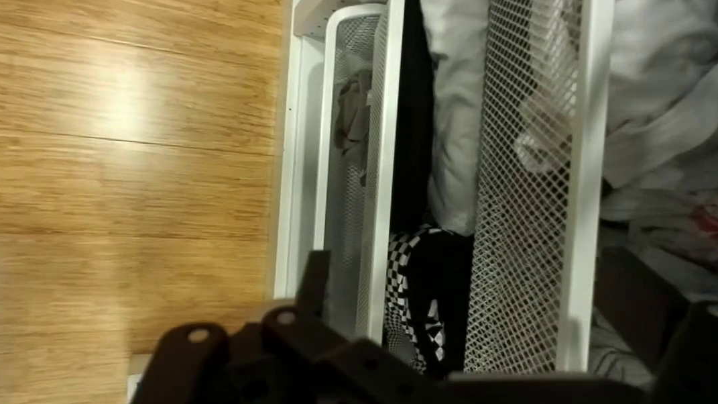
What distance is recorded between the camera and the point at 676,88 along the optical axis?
224 millimetres

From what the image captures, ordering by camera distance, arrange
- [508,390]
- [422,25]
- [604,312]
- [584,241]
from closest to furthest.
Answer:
[508,390] < [604,312] < [584,241] < [422,25]

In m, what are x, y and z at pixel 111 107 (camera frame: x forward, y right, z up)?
(0.710, -0.350, 0.133)

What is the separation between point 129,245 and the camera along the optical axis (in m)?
0.725

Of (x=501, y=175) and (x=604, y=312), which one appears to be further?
(x=501, y=175)

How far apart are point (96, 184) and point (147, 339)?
238 millimetres

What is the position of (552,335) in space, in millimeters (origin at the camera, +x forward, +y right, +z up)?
(228, 91, -63)

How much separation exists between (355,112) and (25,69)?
44.3cm

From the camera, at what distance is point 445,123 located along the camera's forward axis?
0.395 m

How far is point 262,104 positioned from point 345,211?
24.6 centimetres

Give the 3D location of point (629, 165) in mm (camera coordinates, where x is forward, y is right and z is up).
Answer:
(242, 134, 18)

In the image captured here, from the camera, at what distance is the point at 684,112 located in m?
0.224

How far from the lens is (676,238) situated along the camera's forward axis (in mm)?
283

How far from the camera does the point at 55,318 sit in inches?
27.39

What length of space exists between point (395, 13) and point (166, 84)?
0.470 meters

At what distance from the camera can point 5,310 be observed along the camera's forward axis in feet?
2.208

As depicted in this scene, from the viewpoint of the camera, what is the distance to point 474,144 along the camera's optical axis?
14.99 inches

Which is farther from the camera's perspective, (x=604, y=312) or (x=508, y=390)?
(x=604, y=312)

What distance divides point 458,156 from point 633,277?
0.266 m

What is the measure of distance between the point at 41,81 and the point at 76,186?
14.6 cm

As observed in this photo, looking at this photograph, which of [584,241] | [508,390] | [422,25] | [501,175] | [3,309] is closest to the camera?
[508,390]

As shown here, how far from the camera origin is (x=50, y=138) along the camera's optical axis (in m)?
0.684

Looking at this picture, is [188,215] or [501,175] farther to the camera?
[188,215]
